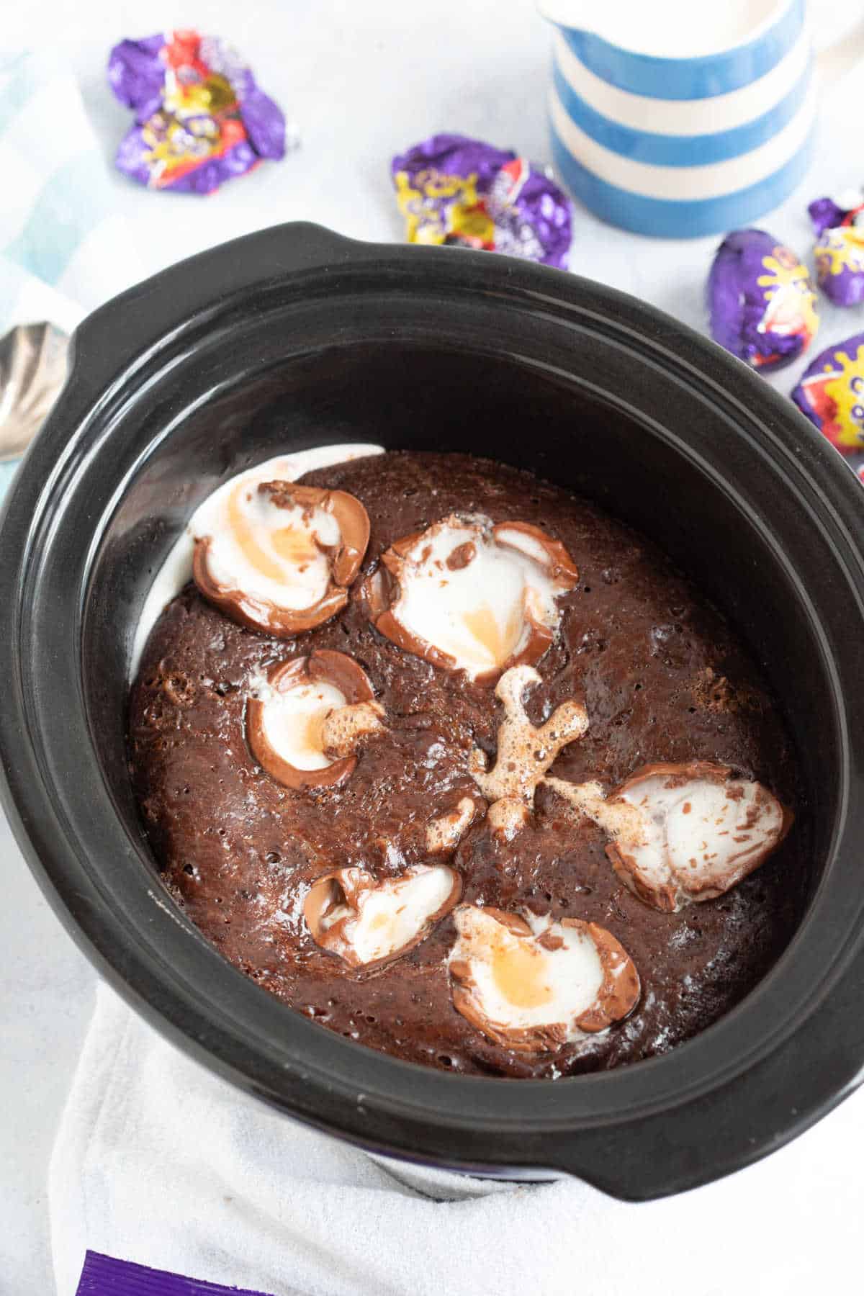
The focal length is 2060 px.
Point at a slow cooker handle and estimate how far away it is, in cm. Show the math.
Position in the image: (199, 296)
Edge pixels: (71, 361), (372, 244)
Apparent size = √((372 − 71)² + (361 − 244)²) = 323 px
Real size ≈ 8.4 cm
Depth = focal length × real size / apparent size = 2060 × 8.4 / 323 = 53.6 cm
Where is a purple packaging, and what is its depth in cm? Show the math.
Position in the image: (481, 200)
Edge pixels: (392, 168), (572, 233)
Apparent size = √((572 − 392)² + (233 − 168)²) = 191 px
Real size ≈ 6.6 cm
Depth = focal length × real size / apparent size = 2060 × 6.6 / 191 = 71.2 cm
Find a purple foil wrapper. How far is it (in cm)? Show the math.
Position in the image: (191, 113)
Edge pixels: (113, 50), (257, 165)
Apparent size = √((257 − 113)² + (165 − 50)²) = 184 px
Real size ≈ 6.5 cm
Depth = focal length × real size / apparent size = 2060 × 6.5 / 184 = 72.8 cm
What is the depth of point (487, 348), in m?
0.549
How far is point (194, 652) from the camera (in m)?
0.555
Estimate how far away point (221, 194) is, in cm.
73.2
